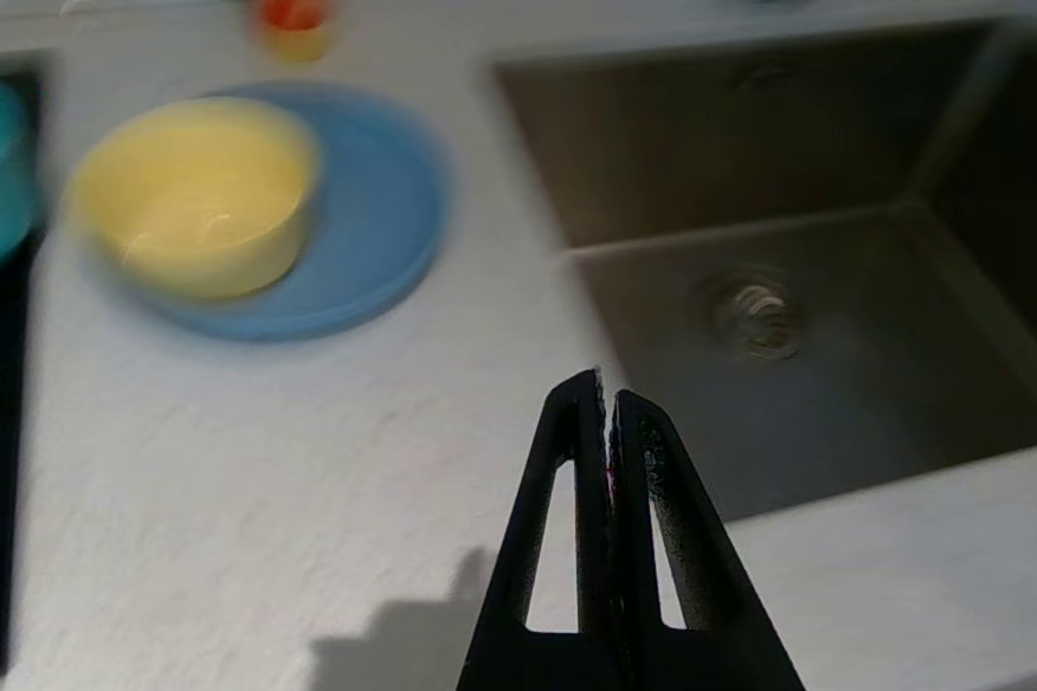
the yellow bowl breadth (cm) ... 11.9
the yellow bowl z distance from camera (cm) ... 43.7
